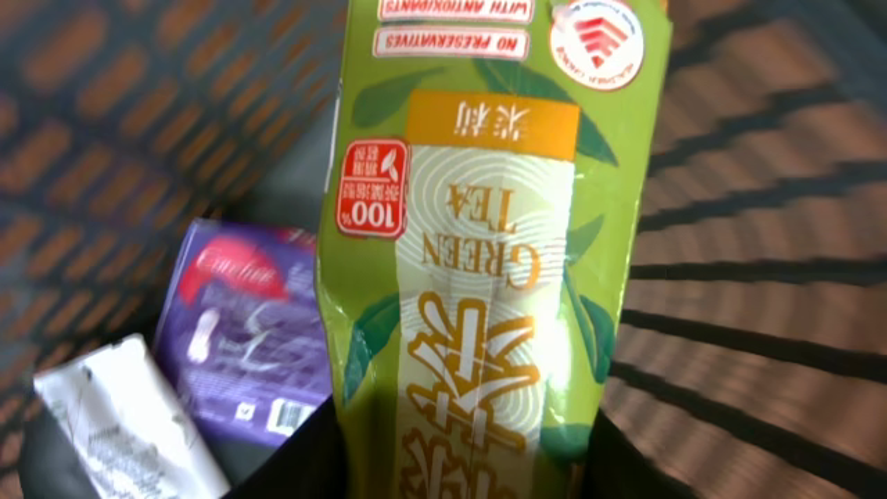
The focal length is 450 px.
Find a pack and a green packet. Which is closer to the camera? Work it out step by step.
Pack: at (239, 344), depth ≈ 25.6 cm
Green packet: at (501, 94), depth ≈ 6.5 cm
Compare the depths: 6.5 < 25.6
Closer to the camera: green packet
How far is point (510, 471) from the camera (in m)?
0.066
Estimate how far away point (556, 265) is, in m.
0.065
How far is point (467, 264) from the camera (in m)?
0.066
